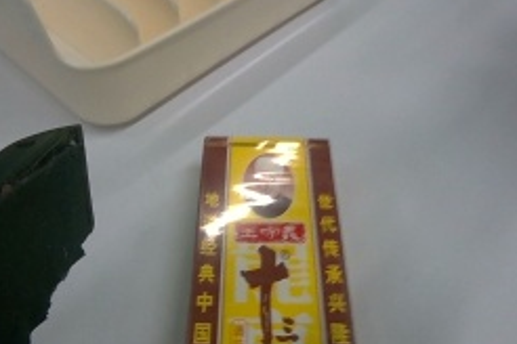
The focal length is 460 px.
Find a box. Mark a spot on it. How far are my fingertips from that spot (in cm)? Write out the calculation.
Where the fingertips would meet: at (310, 158), depth: about 11.4 cm
Box: at (270, 324), depth: about 15.9 cm
Forward = object depth - fingertip depth = 15.9 - 11.4 = 4.5 cm
Right of the fingertips: about -1.0 cm
Down from the fingertips: about 6.1 cm
Straight-line distance = sqrt(forward^2 + right^2 + down^2) = sqrt(4.5^2 + (-1.0)^2 + 6.1^2) = 7.6 cm
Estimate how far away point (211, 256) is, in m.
0.17
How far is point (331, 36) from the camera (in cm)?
31.1
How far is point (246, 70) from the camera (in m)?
0.28
